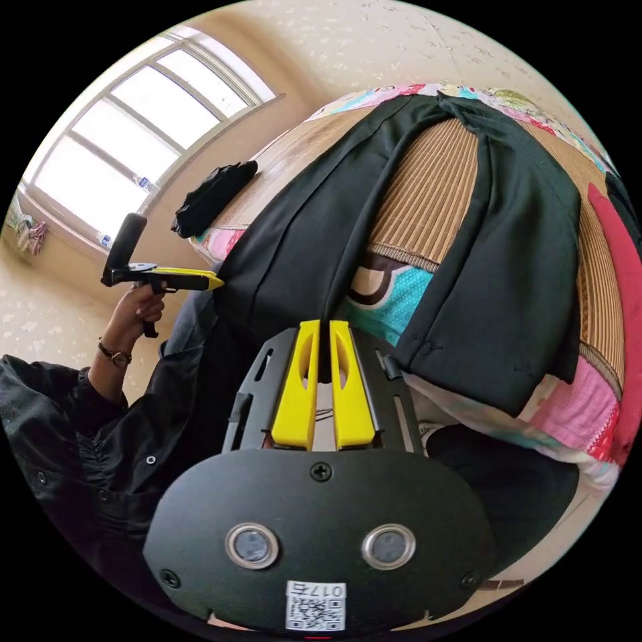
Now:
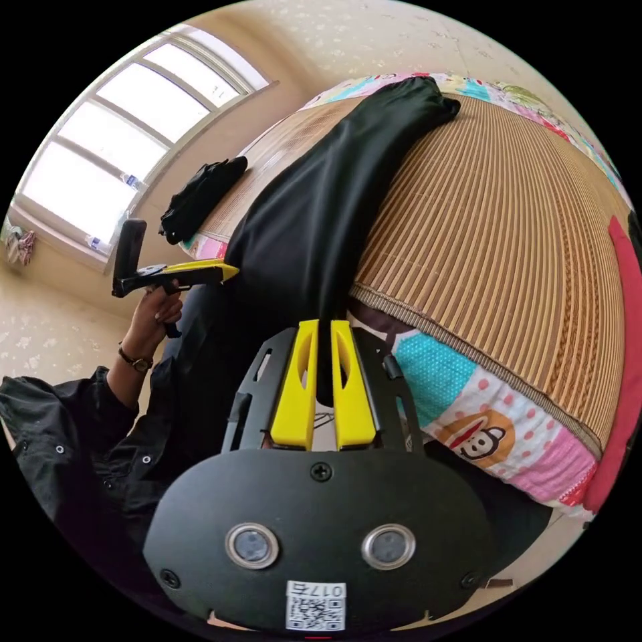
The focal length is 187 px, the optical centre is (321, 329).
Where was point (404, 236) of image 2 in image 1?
[396, 202]
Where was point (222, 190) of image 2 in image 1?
[234, 190]
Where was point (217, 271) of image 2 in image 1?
moved
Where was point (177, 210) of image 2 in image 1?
[192, 206]
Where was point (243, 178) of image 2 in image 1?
[254, 180]
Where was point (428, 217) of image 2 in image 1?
[416, 189]
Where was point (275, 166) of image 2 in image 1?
[284, 167]
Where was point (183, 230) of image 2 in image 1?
[196, 224]
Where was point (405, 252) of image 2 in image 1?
[397, 213]
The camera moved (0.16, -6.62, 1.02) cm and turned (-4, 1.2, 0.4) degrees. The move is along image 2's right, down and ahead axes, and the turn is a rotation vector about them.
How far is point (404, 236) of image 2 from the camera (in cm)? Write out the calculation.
Same point in image 1: (396, 202)
Lens distortion: too large to triangulate
Depth ≈ 15.3 cm
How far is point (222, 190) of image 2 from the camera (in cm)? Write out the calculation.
Same point in image 1: (234, 190)
Lens distortion: too large to triangulate
Depth ≈ 43.1 cm
